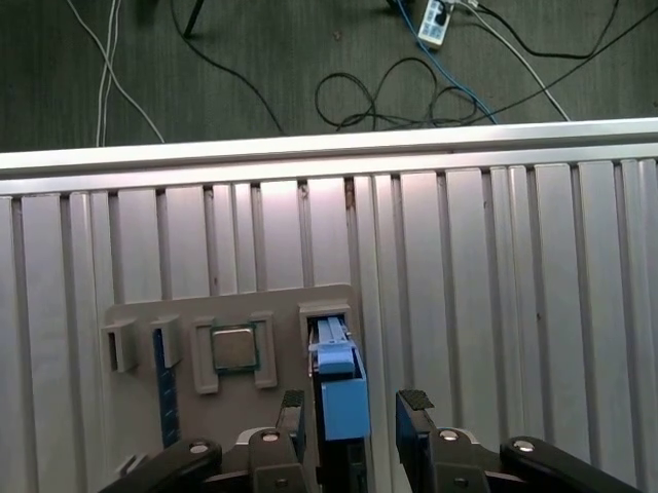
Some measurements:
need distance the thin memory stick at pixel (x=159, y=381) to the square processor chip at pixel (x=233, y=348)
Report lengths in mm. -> 59 millimeters
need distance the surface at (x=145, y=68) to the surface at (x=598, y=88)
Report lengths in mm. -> 1364 millimeters
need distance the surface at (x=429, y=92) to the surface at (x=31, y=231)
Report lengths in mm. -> 1123 millimeters
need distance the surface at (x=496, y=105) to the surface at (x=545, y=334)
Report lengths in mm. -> 1050 millimeters
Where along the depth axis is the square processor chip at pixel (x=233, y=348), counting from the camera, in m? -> 0.322 meters
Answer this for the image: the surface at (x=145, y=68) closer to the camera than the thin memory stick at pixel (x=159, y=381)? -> no
